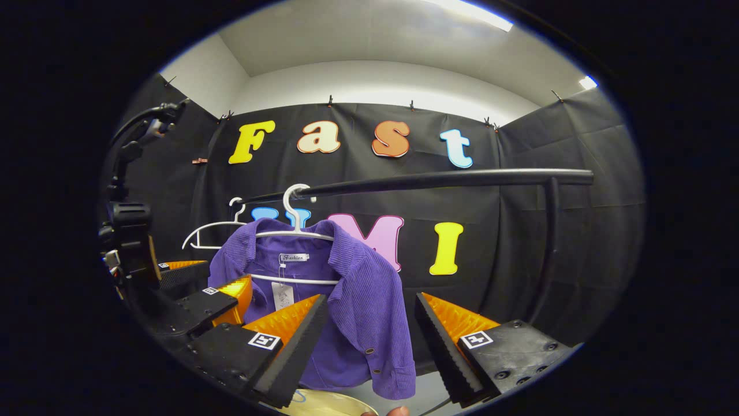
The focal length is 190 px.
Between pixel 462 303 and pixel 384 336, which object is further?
pixel 462 303

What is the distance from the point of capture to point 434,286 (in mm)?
835

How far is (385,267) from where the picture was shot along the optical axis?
347 millimetres

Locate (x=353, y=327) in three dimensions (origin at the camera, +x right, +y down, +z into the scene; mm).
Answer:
(-36, 265, 311)

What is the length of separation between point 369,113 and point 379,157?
0.327m

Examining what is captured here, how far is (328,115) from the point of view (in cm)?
89.9

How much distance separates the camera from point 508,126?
882 millimetres

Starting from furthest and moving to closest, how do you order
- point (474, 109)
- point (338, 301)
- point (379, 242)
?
point (474, 109)
point (379, 242)
point (338, 301)

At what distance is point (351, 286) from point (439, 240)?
66.8 centimetres

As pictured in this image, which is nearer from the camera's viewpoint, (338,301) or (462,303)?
(338,301)

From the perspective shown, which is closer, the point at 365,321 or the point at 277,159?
the point at 365,321

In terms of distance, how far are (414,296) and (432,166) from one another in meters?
0.749

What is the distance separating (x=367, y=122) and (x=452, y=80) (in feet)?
4.292

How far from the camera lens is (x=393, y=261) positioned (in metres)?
0.821

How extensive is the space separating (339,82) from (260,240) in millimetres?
1605

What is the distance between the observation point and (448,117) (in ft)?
3.147

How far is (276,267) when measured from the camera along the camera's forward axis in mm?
308

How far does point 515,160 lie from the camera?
0.838m

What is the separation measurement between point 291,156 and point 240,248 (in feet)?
2.406

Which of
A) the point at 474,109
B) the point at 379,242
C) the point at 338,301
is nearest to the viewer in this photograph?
the point at 338,301

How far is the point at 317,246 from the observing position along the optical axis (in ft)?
1.076

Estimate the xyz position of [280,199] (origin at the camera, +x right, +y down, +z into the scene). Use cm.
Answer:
(-17.9, -3.0, 34.0)

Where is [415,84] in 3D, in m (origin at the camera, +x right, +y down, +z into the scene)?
(0.394, -1.288, 1.244)
